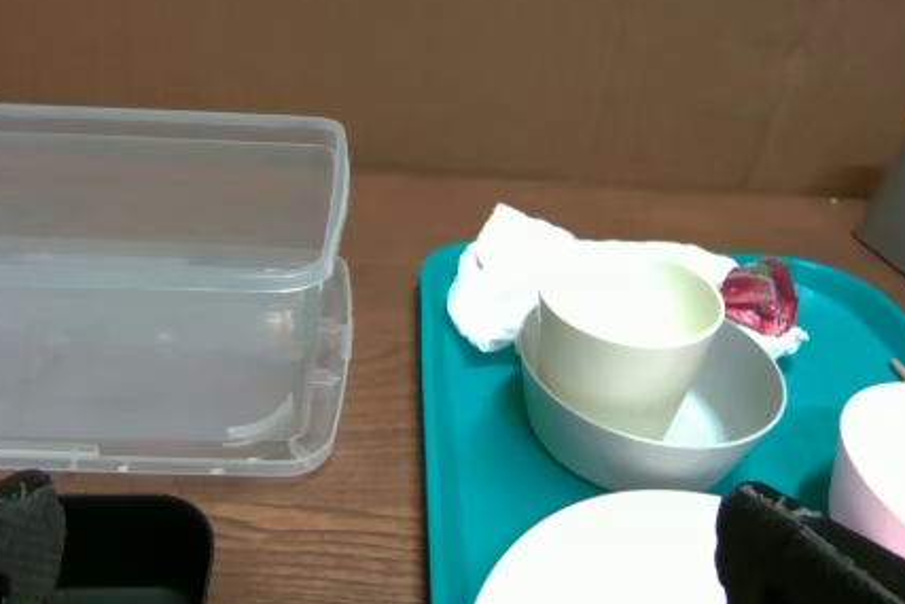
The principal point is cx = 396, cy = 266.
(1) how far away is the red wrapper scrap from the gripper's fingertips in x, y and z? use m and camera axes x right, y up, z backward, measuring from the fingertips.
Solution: (0.214, 0.020, -0.308)
